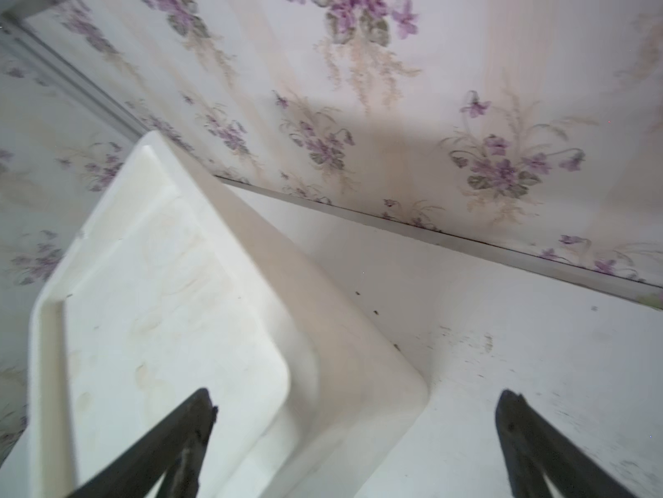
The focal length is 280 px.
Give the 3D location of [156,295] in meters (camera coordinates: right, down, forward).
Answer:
(-0.118, 0.029, 0.198)

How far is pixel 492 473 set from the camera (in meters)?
0.28

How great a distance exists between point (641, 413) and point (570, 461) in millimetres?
316

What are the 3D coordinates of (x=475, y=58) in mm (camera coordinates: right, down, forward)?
(110, -134, 203)

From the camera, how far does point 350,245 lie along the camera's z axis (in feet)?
1.50

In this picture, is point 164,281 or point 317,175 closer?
point 164,281

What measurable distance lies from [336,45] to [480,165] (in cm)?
17.9

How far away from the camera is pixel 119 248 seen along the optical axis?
0.810 ft

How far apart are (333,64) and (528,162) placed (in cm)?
20.6

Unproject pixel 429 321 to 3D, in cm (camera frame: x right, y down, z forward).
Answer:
(13.0, 8.9, 35.8)

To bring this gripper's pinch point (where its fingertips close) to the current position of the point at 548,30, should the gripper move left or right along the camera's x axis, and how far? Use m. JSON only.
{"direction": "right", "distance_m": 0.132}

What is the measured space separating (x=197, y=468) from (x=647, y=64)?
297 millimetres

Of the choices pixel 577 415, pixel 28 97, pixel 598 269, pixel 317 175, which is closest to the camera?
pixel 577 415

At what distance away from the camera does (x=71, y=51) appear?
52.0cm

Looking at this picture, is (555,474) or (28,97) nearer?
(555,474)

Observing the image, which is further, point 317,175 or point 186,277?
point 317,175

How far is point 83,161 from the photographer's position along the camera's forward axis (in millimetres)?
639

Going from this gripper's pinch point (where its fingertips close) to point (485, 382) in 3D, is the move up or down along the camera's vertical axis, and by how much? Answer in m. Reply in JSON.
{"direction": "down", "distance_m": 0.091}

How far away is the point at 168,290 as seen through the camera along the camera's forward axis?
195 millimetres

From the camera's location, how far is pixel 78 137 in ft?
2.04

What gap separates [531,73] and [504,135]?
0.179ft

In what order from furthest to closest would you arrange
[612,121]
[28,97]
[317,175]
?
[28,97], [317,175], [612,121]

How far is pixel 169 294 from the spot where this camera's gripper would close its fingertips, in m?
0.15

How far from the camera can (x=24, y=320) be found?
2.086ft

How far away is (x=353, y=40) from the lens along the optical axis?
0.791 ft

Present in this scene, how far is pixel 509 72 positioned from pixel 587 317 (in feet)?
0.85

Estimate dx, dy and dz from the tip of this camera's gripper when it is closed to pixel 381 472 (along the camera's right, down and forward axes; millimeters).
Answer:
(52, 188, 222)
